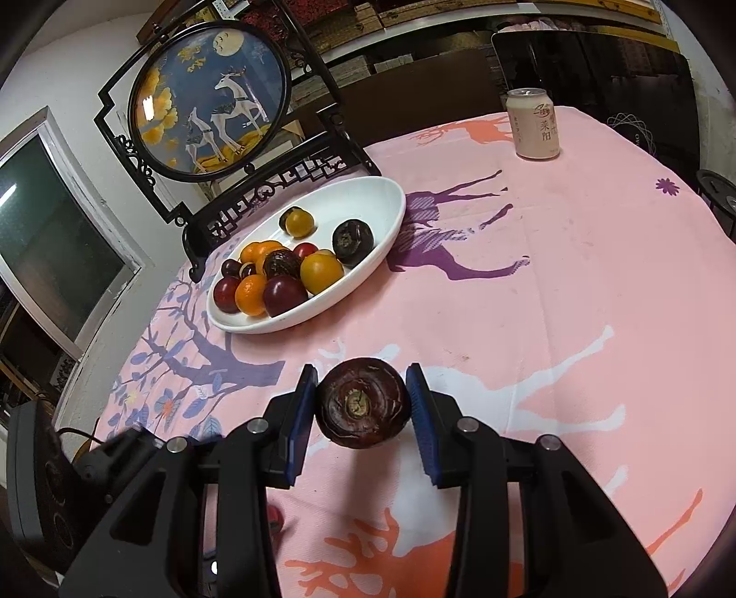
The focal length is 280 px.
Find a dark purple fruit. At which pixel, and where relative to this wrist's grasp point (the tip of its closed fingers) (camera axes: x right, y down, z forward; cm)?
(363, 403), offset (-0.1, 0.4, -2.4)

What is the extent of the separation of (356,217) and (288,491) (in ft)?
0.97

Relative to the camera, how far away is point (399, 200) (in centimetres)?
26.8

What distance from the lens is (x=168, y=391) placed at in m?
0.28

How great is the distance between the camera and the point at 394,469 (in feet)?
0.45

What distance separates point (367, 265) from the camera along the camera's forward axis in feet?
0.70

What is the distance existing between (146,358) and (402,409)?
0.47m

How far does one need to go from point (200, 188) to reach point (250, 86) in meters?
1.25

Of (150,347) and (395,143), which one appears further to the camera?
(395,143)

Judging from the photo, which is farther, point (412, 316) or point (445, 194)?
point (445, 194)

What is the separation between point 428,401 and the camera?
92 millimetres

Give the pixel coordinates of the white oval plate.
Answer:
[395, 202]

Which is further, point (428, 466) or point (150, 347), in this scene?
point (150, 347)

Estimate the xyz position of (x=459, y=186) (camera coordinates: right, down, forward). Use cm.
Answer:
(11.0, -13.1, 29.5)

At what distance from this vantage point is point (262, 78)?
13.29 inches

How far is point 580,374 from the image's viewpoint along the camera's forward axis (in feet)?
0.40

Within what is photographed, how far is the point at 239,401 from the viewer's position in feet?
0.72

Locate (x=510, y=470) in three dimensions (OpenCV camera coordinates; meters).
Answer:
(0.043, 0.050, 0.064)

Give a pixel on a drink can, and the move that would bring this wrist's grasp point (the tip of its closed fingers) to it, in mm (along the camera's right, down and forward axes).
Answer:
(533, 123), offset (200, -246, 113)

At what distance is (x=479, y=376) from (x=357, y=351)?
91 mm
